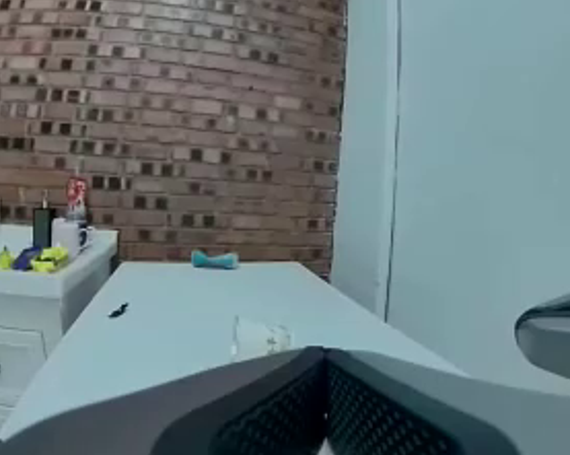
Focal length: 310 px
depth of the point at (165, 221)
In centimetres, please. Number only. 111.2
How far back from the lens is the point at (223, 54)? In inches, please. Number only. 42.5
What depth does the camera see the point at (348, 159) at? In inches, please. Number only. 46.3
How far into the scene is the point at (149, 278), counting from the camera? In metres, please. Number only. 0.812
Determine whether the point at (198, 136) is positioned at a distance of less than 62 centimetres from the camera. nope
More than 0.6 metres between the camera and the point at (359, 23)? yep
